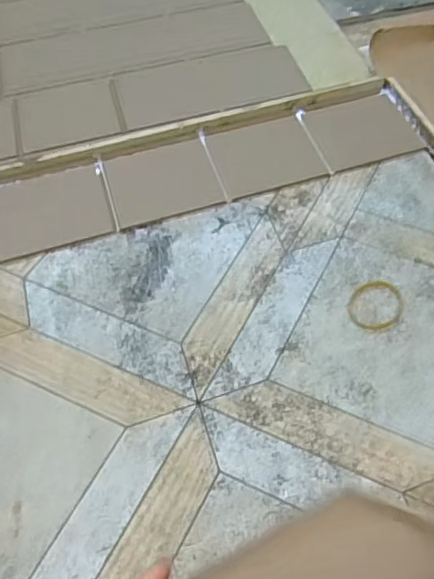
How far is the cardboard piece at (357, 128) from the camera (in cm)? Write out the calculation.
Endpoints: (304, 116), (425, 145)
Actual size ≈ 13.4 cm
Size in the image = sqrt((425 - 304)^2 + (145 - 116)^2) = 124 px
Focal length ≈ 560 px
Depth = focal length * actual size / size in the image = 560 * 13.4 / 124 = 60.5 cm
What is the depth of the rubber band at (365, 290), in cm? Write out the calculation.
Endpoints: (347, 306), (403, 306)
Actual size ≈ 4.8 cm
Size in the image = 403 - 347 = 56 px
Depth = focal length * actual size / size in the image = 560 * 4.8 / 56 = 48.0 cm
